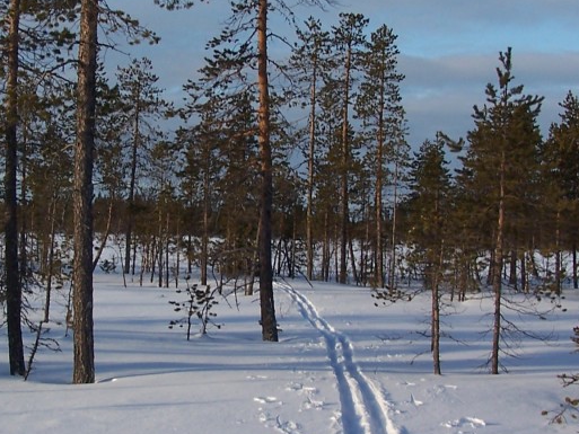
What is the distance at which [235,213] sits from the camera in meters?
20.7

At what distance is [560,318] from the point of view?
27959mm

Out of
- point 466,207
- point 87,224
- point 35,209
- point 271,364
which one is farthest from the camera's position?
point 35,209

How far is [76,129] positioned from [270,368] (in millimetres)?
6021

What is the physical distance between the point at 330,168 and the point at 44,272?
804 inches

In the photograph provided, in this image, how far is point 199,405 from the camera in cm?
1012

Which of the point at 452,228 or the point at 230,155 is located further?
the point at 230,155

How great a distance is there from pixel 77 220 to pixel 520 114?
32.9ft

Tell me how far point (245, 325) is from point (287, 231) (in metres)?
27.3

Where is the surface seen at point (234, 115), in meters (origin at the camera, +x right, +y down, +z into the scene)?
(-1.45, -2.63, 18.27)

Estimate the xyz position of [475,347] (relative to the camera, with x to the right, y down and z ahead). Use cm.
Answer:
(524, 371, 2074)

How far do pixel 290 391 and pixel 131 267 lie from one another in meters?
49.6

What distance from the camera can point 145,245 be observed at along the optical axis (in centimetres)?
5247

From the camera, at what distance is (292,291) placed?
3434 cm

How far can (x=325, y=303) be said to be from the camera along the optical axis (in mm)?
30208

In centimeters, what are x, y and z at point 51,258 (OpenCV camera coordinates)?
(-894, 157, 2595)

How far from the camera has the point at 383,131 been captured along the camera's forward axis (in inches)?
1606

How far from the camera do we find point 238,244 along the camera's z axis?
3779 cm

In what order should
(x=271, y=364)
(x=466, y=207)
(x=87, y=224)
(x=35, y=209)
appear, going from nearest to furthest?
(x=87, y=224) < (x=271, y=364) < (x=466, y=207) < (x=35, y=209)

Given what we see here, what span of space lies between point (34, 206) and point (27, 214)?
3.40 m

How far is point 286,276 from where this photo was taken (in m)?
45.9

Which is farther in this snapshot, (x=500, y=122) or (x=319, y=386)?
(x=500, y=122)
